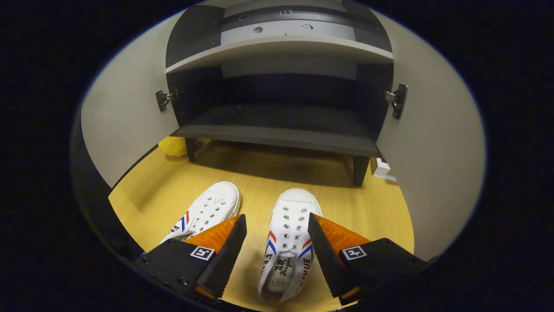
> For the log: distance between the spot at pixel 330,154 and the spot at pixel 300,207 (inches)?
8.8 inches
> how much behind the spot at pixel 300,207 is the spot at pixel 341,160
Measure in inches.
5.8 inches
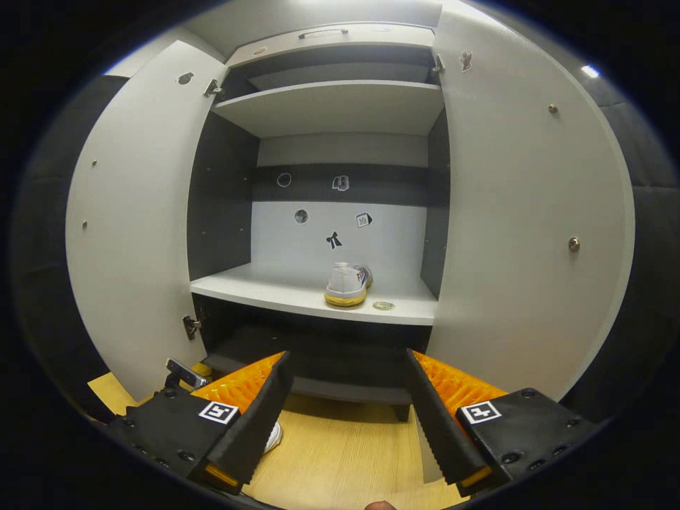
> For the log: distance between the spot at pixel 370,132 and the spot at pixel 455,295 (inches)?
20.2 inches
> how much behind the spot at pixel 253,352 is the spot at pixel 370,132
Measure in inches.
3.0 inches
